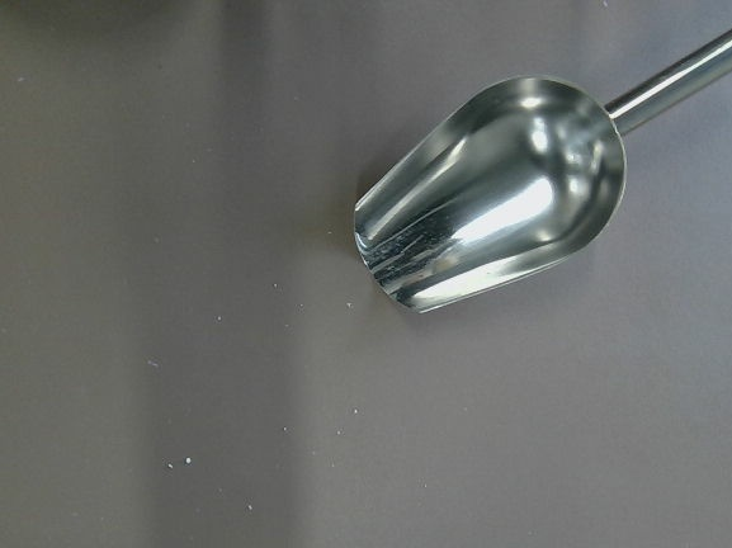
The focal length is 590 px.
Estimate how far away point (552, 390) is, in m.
0.349
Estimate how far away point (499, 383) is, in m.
0.348
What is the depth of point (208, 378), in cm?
34.2
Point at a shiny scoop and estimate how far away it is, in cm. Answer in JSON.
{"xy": [496, 203], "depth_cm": 31.7}
